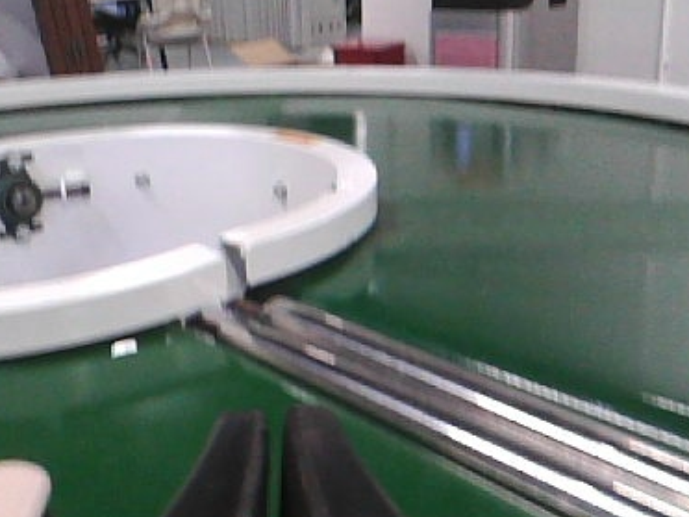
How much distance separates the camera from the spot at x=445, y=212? about 88.7 centimetres
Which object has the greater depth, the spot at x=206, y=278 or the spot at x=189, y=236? the spot at x=189, y=236
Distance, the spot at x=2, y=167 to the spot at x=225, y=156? about 26.4 centimetres
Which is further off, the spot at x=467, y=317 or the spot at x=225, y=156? the spot at x=225, y=156
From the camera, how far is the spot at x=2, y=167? about 106.2 centimetres
